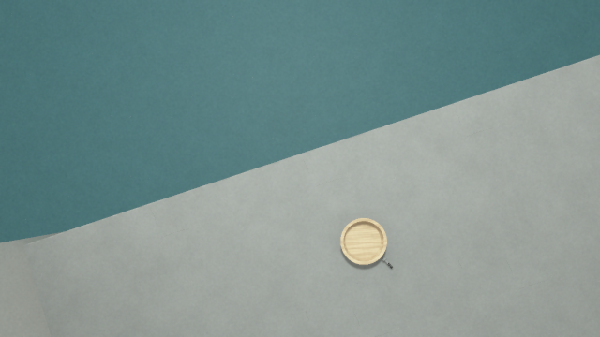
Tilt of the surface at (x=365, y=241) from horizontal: 0 degrees
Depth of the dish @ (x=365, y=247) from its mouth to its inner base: 1.2 cm
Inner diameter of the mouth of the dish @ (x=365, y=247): 6.3 cm
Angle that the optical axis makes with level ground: 88 degrees
